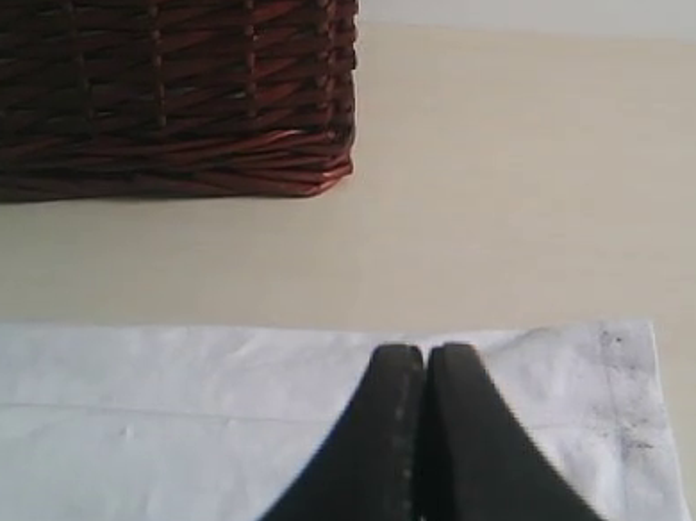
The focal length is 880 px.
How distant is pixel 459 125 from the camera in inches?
21.37

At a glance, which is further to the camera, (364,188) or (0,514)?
(364,188)

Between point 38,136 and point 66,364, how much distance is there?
13.5 cm

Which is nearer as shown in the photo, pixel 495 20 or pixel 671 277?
pixel 671 277

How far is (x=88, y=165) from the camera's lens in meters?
0.470

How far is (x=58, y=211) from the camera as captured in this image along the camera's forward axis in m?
0.475

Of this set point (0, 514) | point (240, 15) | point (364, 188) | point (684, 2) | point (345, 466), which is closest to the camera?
point (345, 466)

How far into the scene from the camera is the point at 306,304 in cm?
41.5

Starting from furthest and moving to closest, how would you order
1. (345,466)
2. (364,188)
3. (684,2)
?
(684,2), (364,188), (345,466)

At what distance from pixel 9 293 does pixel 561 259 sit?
26.1cm

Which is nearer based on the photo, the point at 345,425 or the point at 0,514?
the point at 345,425

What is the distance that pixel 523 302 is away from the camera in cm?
41.3

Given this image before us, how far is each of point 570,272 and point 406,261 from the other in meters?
0.081

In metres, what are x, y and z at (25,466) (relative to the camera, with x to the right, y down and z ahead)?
(-0.117, 0.074, 0.346)

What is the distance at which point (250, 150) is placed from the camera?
470 millimetres

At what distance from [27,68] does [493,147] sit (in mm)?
258

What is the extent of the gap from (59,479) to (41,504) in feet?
0.037

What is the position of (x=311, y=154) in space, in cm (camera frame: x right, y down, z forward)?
(-2.0, -5.7, 47.5)

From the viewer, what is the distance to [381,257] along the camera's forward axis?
440 mm

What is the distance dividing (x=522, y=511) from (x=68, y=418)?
31.2 centimetres

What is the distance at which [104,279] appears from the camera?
1.410 ft

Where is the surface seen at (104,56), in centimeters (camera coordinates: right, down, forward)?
(-11.8, -9.9, 43.0)

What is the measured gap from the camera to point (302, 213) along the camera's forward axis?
47.0 cm
